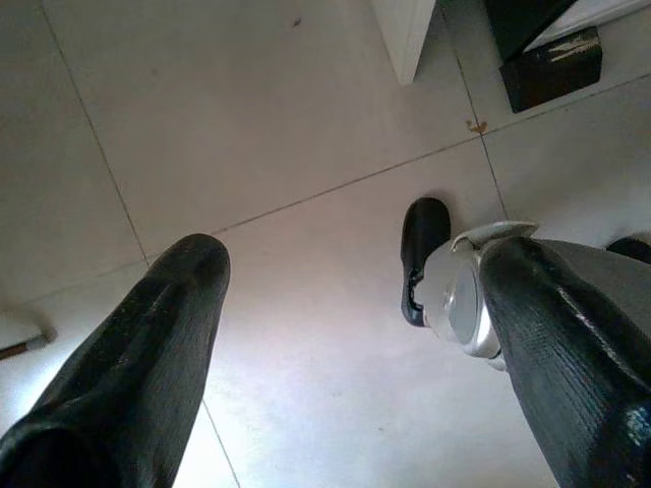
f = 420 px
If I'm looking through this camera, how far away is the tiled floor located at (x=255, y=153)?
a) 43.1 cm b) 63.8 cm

b)

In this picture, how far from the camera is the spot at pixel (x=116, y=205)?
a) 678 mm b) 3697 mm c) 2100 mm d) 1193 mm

a)

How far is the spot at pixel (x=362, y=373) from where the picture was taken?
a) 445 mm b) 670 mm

b)

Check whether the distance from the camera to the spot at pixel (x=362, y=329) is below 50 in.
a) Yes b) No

a)

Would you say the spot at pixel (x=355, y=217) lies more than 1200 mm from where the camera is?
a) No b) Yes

a)

